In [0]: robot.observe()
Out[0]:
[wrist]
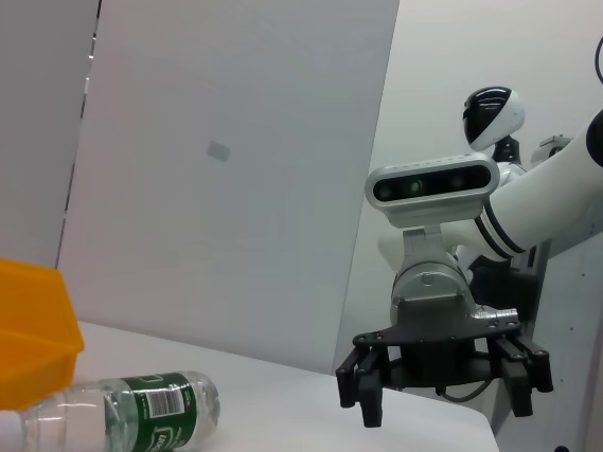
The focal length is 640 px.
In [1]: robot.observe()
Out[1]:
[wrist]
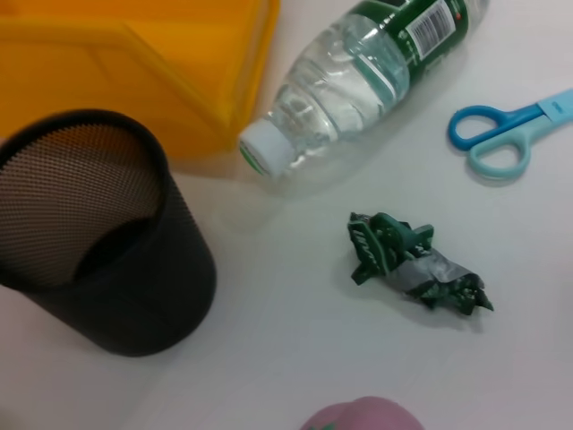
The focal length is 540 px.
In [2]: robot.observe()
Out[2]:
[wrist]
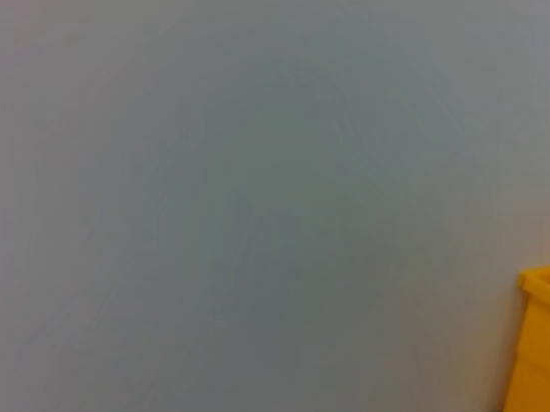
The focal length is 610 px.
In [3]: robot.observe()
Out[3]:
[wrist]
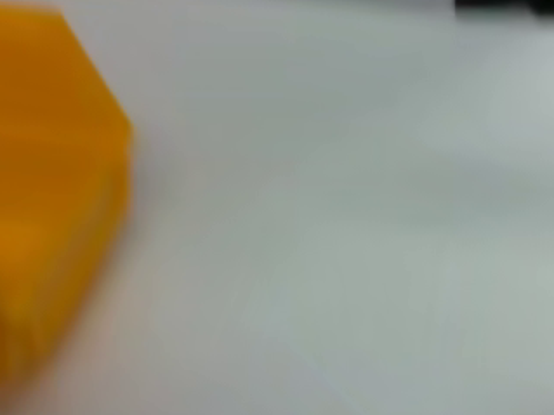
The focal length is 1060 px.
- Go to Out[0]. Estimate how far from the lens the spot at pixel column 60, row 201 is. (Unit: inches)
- 35.2 inches
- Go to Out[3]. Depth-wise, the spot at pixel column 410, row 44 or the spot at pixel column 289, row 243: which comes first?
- the spot at pixel column 289, row 243
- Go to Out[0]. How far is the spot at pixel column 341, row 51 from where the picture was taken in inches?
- 33.5 inches
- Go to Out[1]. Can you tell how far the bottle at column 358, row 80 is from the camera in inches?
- 12.2 inches
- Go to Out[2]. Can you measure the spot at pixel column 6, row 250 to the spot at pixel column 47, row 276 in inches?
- 0.8 inches
